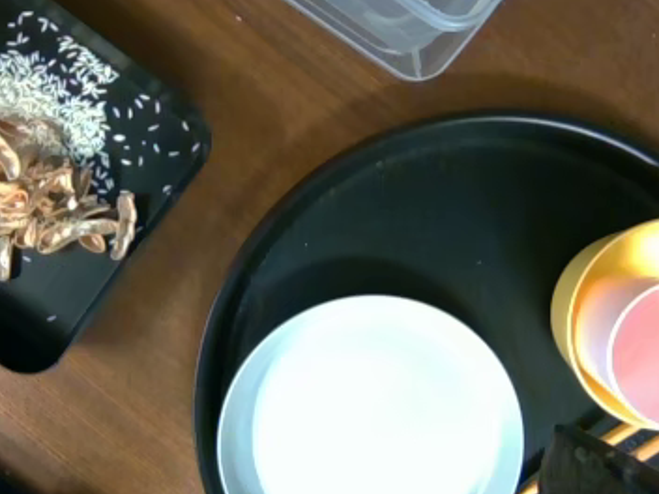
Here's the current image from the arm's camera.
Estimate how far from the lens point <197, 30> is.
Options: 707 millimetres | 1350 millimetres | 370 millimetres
370 millimetres
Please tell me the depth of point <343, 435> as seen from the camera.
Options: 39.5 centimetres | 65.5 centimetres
39.5 centimetres
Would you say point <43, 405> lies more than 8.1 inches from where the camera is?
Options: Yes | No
Yes
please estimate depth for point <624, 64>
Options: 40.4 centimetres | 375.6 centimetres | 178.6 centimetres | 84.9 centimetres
40.4 centimetres
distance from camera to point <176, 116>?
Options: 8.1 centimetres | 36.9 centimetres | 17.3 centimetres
36.9 centimetres
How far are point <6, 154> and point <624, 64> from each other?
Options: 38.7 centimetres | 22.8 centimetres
38.7 centimetres
